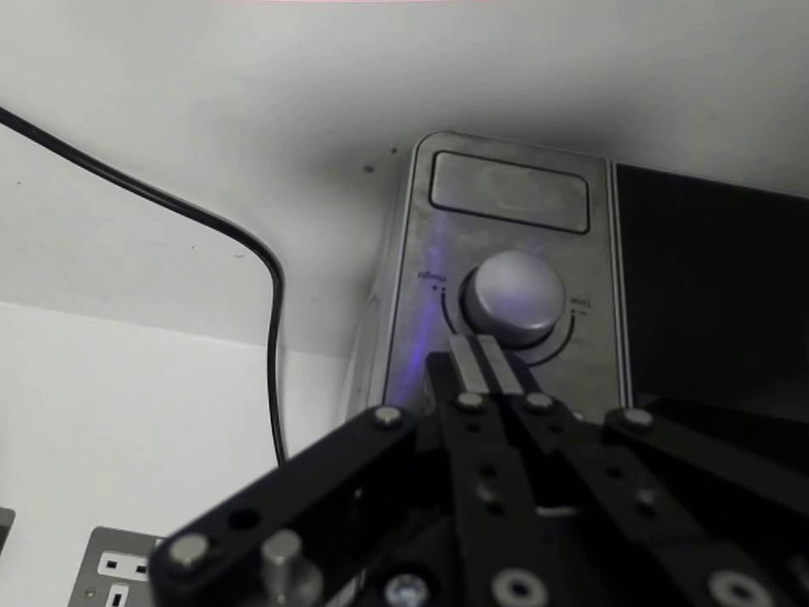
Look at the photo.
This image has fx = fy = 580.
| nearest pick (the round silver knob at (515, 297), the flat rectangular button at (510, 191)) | the round silver knob |
